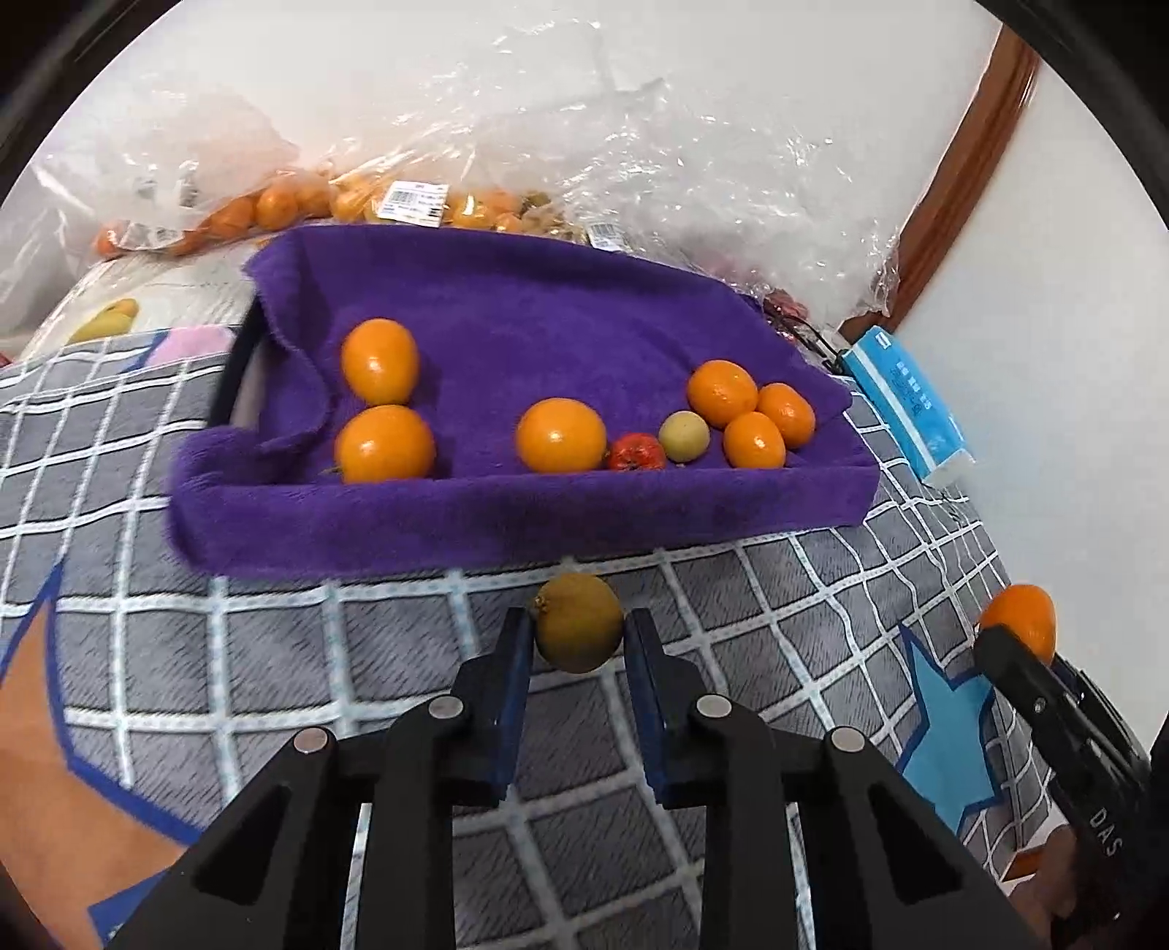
Question: Answer farther or closer: relative to the camera, which way must the small yellow-green fruit located at (683, 435) move to reach the dull yellow fruit located at (576, 621)?
Answer: closer

Question: With respect to the dull yellow fruit located at (576, 621), where is the small red fruit located at (636, 454) in depth from the camera: closer or farther?
Answer: farther

Question: Considering only the image's vertical axis, to reach the dull yellow fruit located at (576, 621), which way does the small red fruit located at (636, 454) need to move?
Answer: down

Question: Image-space vertical direction needed to move the dull yellow fruit located at (576, 621) onto the small yellow-green fruit located at (683, 435): up or down?
Answer: up

Question: Does the dull yellow fruit located at (576, 621) measure less than 1 centimeter in width? (yes/no)
Answer: no

Question: In camera terms, the target is the dull yellow fruit located at (576, 621): what left/right, up/down and forward/back move should the purple towel located at (510, 511) make to get there? Measure in cm. Use signs: + is right and up and forward.
Answer: 2.0, -2.8, -2.1

